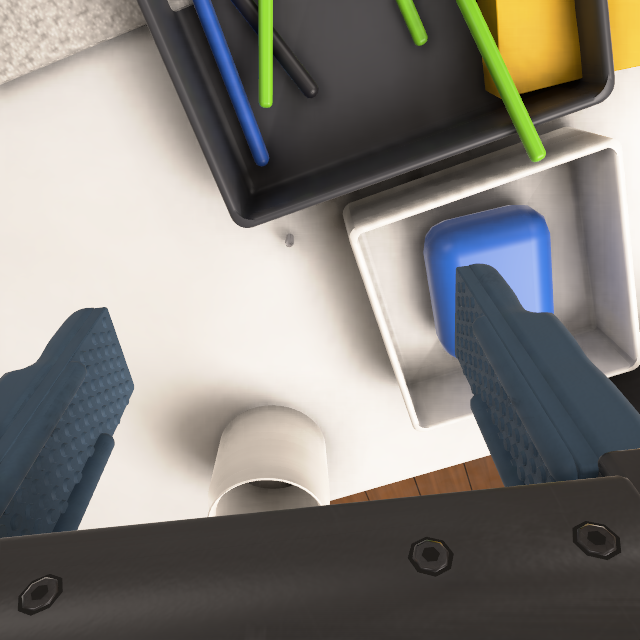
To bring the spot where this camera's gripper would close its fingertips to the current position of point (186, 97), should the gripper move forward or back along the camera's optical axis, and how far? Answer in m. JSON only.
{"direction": "forward", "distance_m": 0.127}

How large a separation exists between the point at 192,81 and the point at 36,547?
285 millimetres

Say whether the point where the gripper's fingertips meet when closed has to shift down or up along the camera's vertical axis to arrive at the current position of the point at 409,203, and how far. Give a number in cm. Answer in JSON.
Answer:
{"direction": "up", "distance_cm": 7.2}

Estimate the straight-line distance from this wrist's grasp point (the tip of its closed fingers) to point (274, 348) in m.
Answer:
0.265

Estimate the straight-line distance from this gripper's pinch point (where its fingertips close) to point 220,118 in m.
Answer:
0.229

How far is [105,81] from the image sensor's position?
0.330 m

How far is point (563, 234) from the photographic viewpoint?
14.92 inches

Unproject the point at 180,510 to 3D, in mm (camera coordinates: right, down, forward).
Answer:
(-126, 172, 488)

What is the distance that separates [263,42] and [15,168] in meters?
0.183

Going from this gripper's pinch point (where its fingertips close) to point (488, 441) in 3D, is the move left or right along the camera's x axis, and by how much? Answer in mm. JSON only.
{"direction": "right", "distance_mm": 47}

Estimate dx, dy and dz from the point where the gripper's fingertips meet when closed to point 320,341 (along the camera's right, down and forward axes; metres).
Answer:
(0.010, 0.014, 0.262)

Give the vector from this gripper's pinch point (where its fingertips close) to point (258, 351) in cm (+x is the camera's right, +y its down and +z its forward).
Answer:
(-3.8, 2.2, 26.4)

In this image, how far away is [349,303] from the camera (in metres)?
0.402

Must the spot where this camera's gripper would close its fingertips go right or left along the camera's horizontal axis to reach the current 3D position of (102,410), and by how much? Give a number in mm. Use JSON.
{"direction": "left", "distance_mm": 46}

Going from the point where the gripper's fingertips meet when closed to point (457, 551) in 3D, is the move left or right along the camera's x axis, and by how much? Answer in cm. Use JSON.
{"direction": "right", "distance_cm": 2.4}

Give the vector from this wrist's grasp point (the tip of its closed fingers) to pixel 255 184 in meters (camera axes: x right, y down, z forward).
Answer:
(-0.033, -0.092, 0.202)

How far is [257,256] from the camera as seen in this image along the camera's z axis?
0.383 m

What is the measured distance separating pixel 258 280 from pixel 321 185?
3.90 inches

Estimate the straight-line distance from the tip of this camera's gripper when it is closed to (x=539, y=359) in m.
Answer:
0.072

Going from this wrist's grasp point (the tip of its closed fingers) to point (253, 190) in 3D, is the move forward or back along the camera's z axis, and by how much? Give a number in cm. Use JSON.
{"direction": "forward", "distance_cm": 20.3}
